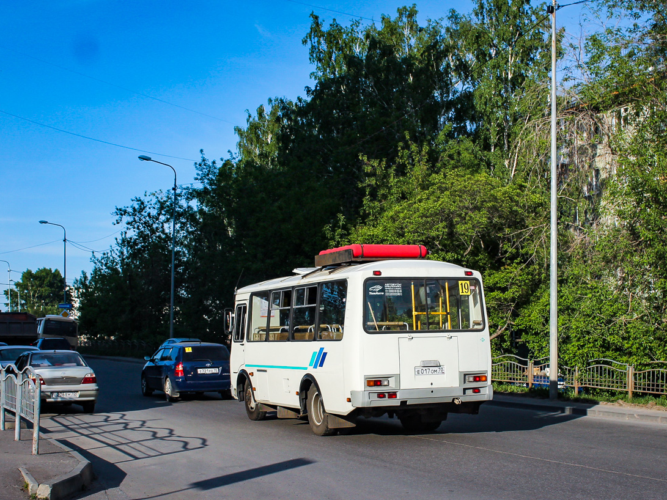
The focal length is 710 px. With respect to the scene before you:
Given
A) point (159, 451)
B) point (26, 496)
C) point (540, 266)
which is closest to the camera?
point (26, 496)

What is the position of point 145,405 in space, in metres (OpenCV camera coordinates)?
(-4.78, 3.95, 18.19)

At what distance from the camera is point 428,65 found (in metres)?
39.5

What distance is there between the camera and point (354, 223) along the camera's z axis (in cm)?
3088

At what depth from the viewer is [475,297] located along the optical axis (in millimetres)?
11595

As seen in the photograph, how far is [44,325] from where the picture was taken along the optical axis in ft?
161

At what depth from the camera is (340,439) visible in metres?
11.6

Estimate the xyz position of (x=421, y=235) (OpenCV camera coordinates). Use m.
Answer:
(3.02, -0.49, 24.31)

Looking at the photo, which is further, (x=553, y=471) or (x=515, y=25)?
(x=515, y=25)

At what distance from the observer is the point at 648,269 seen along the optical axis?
1769cm

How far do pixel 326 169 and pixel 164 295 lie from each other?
18.4 meters

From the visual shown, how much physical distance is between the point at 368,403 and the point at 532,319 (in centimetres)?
1288

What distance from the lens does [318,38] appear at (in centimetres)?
4538

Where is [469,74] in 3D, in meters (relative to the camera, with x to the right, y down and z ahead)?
(7.58, -9.77, 39.36)

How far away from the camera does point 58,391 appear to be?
15.7 m

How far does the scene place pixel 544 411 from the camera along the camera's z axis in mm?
16152

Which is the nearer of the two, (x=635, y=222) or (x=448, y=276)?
(x=448, y=276)

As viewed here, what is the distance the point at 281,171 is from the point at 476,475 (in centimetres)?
3100

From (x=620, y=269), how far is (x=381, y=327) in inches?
404

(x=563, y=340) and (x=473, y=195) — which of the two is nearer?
(x=563, y=340)

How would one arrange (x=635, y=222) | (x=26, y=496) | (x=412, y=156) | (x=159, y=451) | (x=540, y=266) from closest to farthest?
(x=26, y=496), (x=159, y=451), (x=635, y=222), (x=540, y=266), (x=412, y=156)

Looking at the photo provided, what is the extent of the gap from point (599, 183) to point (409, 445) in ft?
49.8

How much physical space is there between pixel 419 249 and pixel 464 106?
1099 inches
